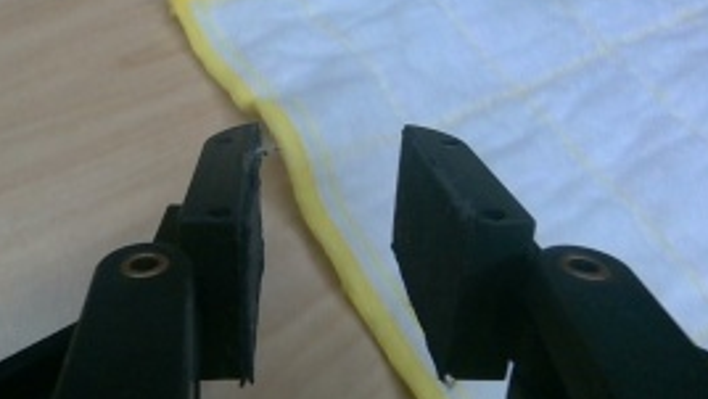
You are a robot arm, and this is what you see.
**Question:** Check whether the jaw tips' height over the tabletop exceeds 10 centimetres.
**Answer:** no

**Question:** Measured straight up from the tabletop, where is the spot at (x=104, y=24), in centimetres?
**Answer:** 0.0 centimetres

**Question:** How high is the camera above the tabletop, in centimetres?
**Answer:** 15.4 centimetres

